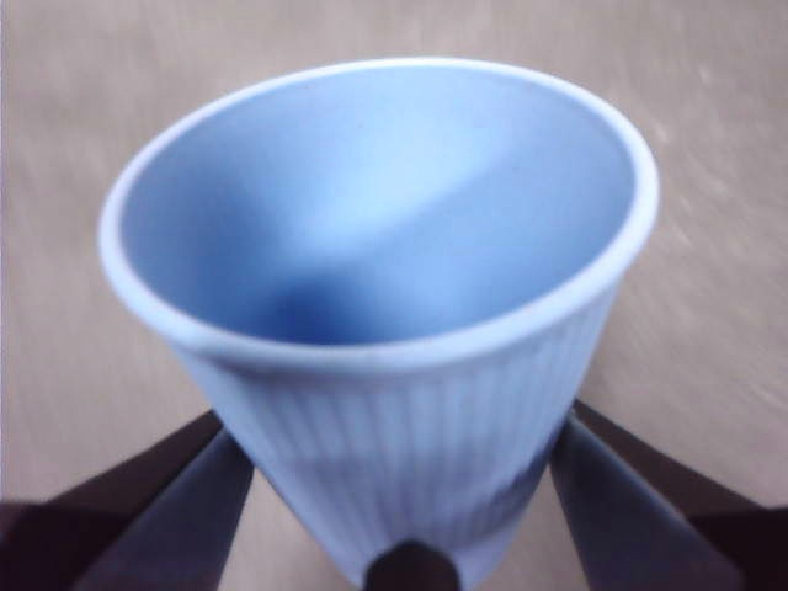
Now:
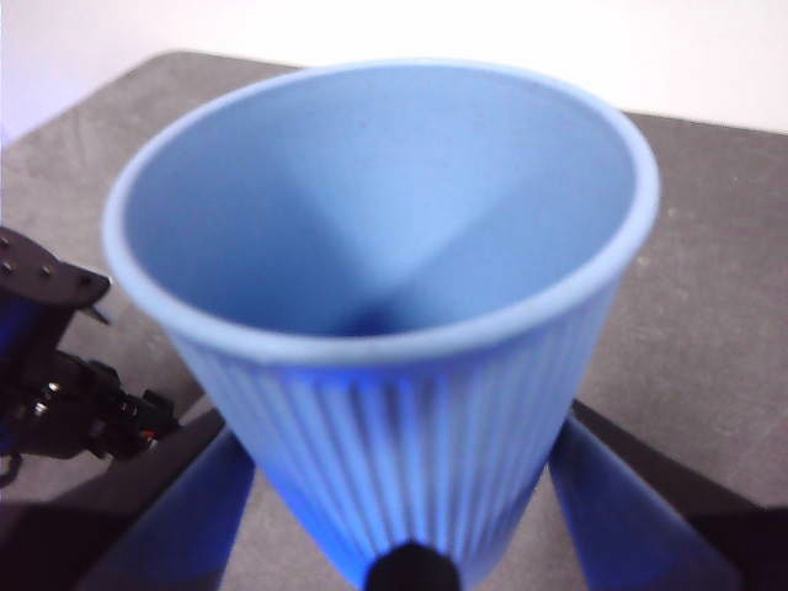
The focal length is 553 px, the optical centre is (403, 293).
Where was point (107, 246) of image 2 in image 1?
moved
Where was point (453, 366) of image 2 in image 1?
moved
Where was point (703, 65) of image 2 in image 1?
out of view
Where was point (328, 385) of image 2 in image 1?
moved
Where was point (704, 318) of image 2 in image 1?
[756, 222]
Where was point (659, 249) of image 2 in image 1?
[691, 118]
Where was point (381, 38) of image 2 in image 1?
out of view
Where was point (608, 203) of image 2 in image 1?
moved
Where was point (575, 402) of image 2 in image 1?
on the gripper
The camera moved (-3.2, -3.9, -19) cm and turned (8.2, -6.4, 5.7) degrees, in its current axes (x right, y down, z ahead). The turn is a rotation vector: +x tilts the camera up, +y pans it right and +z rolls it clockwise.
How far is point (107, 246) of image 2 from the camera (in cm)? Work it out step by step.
Same point in image 1: it moved, so can't triangulate
Depth by eye ≈ 7.2 cm
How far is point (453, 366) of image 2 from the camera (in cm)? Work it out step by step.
Same point in image 1: it moved, so can't triangulate
Depth by eye ≈ 6.0 cm
